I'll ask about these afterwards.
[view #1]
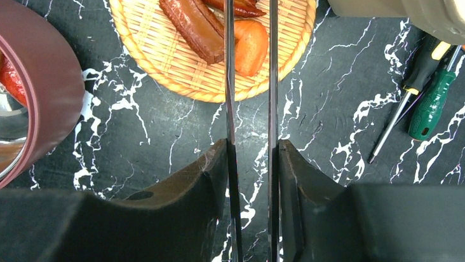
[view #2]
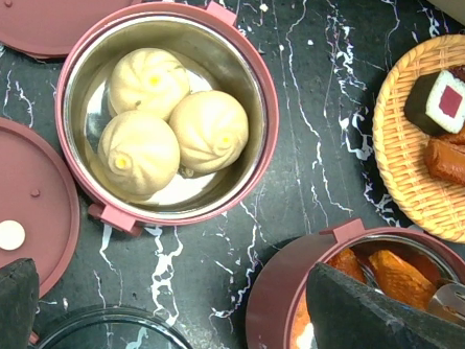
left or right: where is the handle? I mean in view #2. Left.
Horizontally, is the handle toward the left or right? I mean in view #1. Right.
